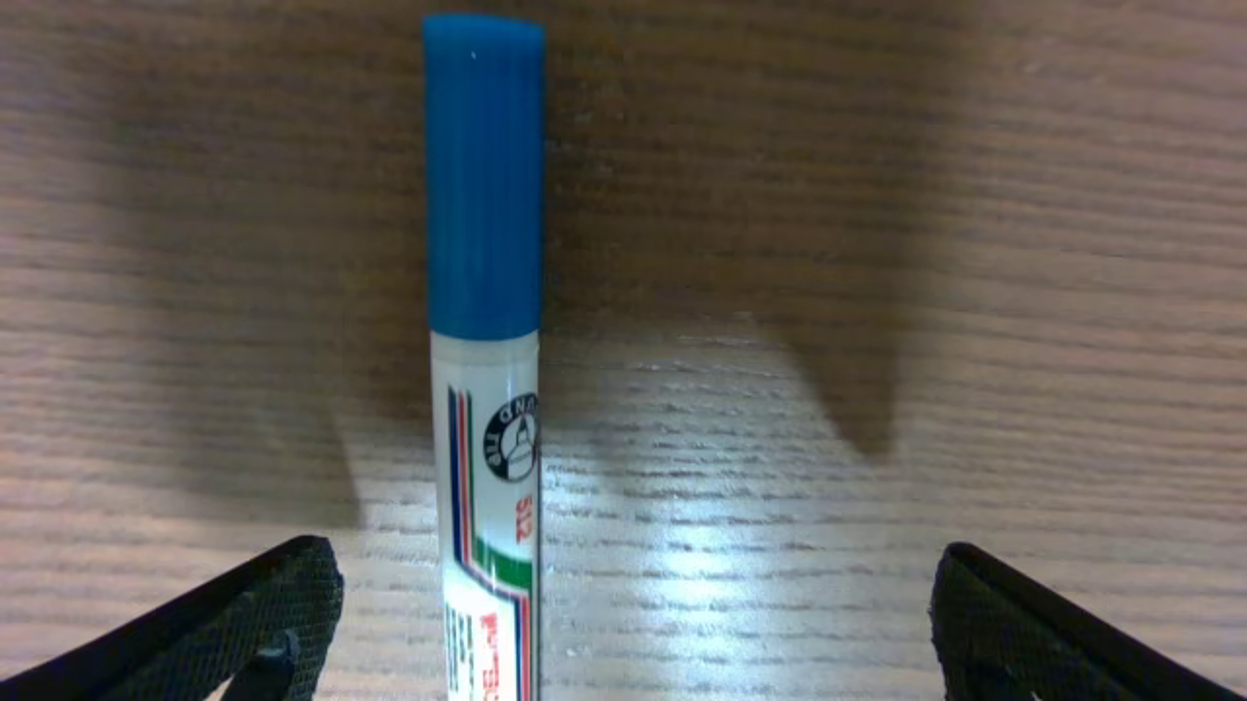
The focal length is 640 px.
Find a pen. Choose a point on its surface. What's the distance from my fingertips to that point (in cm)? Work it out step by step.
Where the fingertips would meet: pixel (621, 576), depth ≈ 9.5 cm
Pen: pixel (482, 49), depth ≈ 7.3 cm
Ahead = object depth - fingertip depth = 7.3 - 9.5 = -2.2 cm
Right of the fingertips ≈ -1.6 cm
Down from the fingertips ≈ -6.9 cm
Total distance = sqrt(ahead^2 + right^2 + down^2) = sqrt((-2.2)^2 + (-1.6)^2 + (-6.9)^2) = 7.4 cm
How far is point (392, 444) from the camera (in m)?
0.10
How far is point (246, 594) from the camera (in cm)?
7.7
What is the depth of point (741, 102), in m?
0.09
